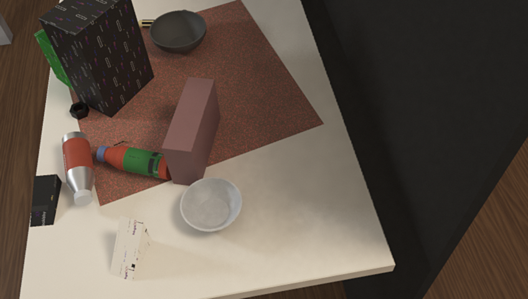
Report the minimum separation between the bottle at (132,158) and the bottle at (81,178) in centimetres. 0.9 cm.
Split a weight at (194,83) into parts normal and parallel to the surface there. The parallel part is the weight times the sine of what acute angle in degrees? 0 deg.
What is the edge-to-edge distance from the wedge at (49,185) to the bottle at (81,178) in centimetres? 1.5 cm.
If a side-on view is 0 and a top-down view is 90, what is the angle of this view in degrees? 53 deg.
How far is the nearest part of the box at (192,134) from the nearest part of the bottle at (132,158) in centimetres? 0.4 cm.
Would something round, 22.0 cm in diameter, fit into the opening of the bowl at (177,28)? No.
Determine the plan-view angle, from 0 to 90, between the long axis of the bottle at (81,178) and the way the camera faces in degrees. 17 deg.
